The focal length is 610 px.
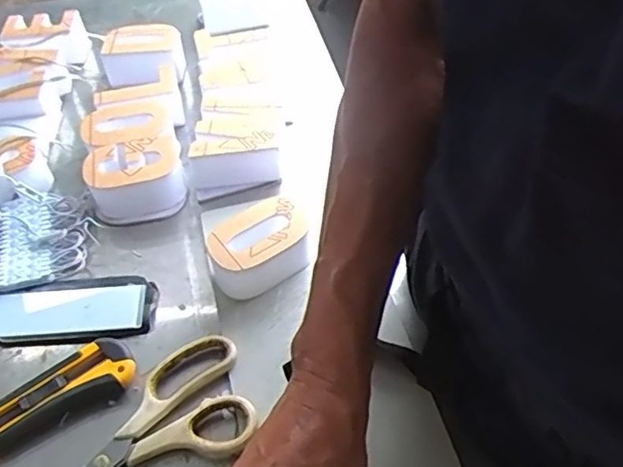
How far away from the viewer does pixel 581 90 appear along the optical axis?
236 mm

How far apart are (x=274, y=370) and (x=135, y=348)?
11.1 cm

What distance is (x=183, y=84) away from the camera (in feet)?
2.280

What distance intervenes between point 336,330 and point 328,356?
0.016 meters

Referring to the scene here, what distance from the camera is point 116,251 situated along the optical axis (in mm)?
543

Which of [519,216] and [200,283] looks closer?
[519,216]

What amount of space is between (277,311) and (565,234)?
10.89 inches

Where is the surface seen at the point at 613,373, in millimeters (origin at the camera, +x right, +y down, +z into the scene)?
(120, 56, 246)

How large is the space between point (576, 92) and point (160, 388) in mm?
349

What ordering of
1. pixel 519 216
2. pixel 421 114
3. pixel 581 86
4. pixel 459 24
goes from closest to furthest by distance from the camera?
pixel 581 86 < pixel 519 216 < pixel 459 24 < pixel 421 114

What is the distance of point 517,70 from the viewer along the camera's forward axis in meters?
0.271

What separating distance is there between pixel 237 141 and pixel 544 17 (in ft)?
1.131

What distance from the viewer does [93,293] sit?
19.48 inches

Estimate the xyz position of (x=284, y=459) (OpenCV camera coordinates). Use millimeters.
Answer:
(-15, 122, 327)

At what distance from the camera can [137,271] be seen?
51.9 centimetres

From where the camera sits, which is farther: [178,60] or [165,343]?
[178,60]

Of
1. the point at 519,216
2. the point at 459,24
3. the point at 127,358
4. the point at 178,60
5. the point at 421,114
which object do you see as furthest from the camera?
the point at 178,60

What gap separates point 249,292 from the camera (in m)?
0.497

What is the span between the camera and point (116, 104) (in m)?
0.594

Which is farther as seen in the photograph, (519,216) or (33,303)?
(33,303)

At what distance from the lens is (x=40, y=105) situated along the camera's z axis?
1.996ft

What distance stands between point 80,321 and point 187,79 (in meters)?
0.332

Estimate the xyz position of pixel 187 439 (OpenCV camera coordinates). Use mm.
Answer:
(-85, 142, 416)
